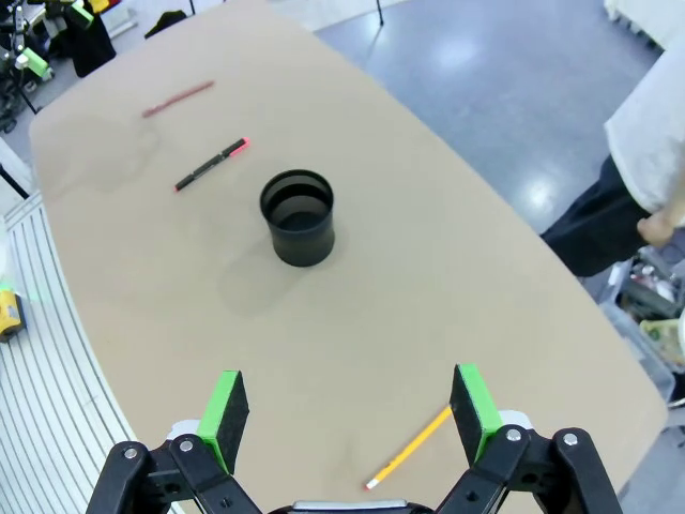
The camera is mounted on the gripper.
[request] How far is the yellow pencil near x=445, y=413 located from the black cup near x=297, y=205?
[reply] It comes to 12.3 inches.
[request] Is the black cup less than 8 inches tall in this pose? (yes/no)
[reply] Yes
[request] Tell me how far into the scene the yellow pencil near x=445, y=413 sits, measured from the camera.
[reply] 16.7 inches or so.
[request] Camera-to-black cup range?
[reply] 19.1 inches from the camera.
